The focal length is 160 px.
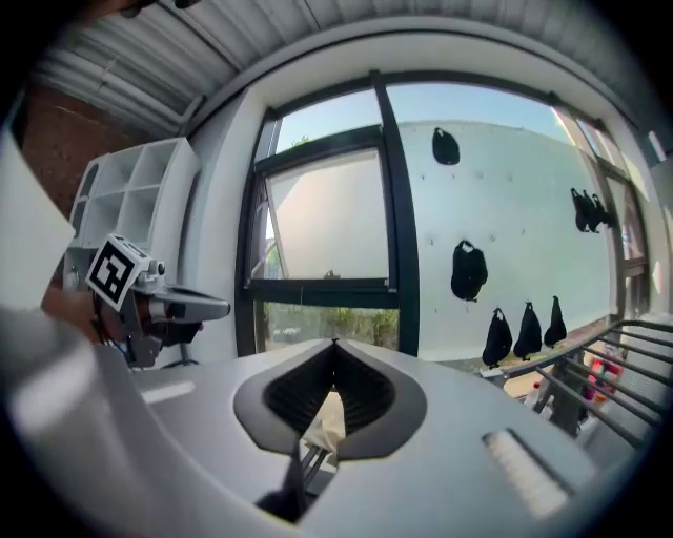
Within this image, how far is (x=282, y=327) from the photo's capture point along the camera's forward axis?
903mm

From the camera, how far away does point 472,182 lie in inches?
22.67

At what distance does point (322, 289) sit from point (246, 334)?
599 millimetres

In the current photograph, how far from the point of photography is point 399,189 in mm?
608

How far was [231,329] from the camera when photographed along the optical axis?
79.7cm

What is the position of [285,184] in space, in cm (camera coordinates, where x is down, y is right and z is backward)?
(-53.1, -34.4, -98.0)

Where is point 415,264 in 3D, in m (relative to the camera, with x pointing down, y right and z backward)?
(0.003, 0.298, -0.564)

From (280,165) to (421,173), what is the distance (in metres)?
0.82

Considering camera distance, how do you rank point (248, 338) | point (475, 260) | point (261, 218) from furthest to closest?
1. point (261, 218)
2. point (248, 338)
3. point (475, 260)

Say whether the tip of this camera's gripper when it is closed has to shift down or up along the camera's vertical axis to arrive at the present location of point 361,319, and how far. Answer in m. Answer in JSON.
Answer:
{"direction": "down", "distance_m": 0.215}

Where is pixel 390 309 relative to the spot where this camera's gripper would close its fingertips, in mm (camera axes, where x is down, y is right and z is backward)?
(134, 226, -508)

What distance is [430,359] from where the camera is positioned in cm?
58.6

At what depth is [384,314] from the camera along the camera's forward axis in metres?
0.68

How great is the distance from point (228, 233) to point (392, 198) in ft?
2.92

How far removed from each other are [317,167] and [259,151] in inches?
19.25

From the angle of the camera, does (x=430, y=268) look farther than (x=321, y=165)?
No

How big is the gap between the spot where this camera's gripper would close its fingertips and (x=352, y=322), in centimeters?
68.4

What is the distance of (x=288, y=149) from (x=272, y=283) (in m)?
0.83

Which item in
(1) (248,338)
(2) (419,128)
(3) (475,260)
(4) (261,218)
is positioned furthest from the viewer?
(4) (261,218)

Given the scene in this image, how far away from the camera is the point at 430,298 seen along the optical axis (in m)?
0.62

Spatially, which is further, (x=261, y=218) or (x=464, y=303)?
(x=261, y=218)

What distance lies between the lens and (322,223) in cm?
86.4

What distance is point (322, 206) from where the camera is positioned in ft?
2.86

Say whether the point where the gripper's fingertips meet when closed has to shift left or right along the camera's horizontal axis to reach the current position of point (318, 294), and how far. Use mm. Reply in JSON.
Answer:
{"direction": "left", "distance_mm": 78}

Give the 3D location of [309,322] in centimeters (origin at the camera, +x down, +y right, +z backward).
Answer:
(32.0, -14.7, -83.0)

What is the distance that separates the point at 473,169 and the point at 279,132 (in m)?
1.36

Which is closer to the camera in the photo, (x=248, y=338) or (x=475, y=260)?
(x=475, y=260)
